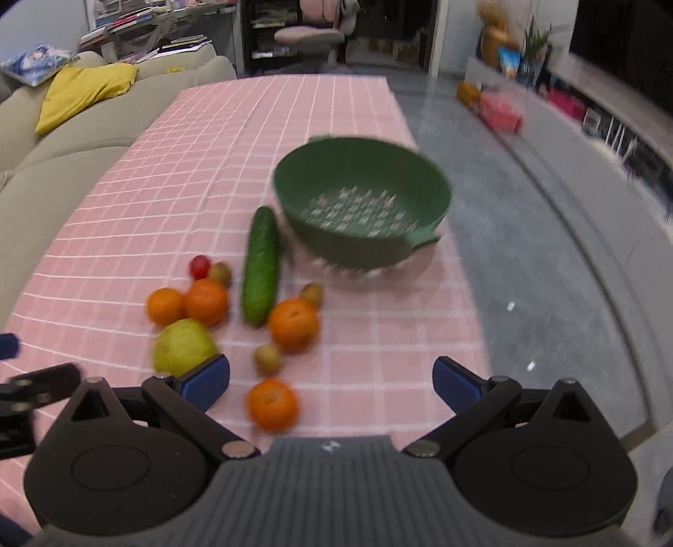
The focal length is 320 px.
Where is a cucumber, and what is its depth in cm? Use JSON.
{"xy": [263, 263], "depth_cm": 31.1}
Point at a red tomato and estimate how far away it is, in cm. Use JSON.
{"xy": [200, 264], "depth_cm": 32.3}
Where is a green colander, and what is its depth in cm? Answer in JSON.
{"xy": [363, 202], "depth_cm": 42.6}
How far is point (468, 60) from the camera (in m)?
2.03
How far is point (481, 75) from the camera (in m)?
1.90
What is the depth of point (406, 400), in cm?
26.2
